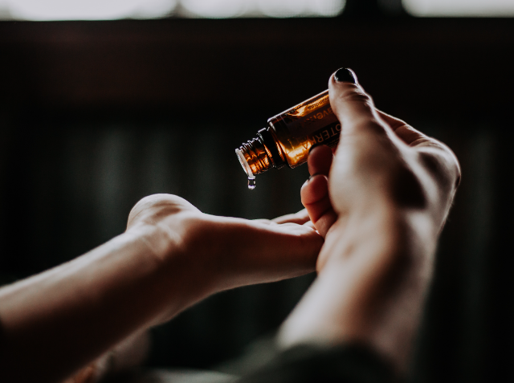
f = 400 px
estimated depth of the point at (381, 266)	12.5 centimeters
estimated depth of the amber glass bottle at (291, 136)	20.1 centimeters
estimated depth of the point at (95, 266)	17.4 centimeters
estimated depth of the point at (117, 262)	17.7 centimeters
estimated depth of the point at (126, 246)	18.8 centimeters
spatial distance the point at (95, 266) to the amber glass bottle at (291, 136)	10.8 centimeters
